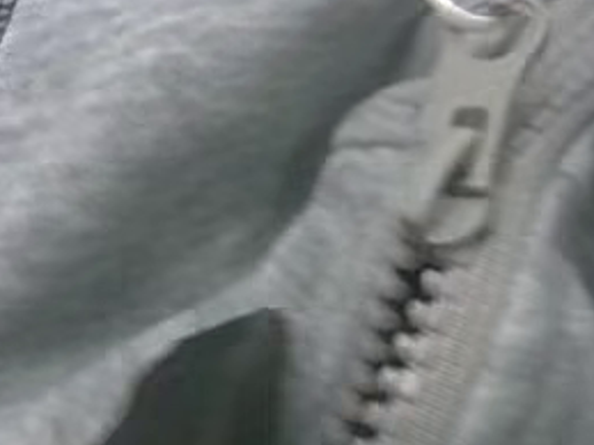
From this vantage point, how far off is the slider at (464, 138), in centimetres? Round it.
Approximately 9 cm

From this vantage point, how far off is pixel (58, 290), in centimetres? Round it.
Approximately 11 cm

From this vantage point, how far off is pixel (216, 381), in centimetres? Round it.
Approximately 8 cm

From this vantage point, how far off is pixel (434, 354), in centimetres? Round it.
Approximately 9 cm

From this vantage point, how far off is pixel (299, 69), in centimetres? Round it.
Approximately 12 cm

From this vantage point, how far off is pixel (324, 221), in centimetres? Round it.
Approximately 10 cm

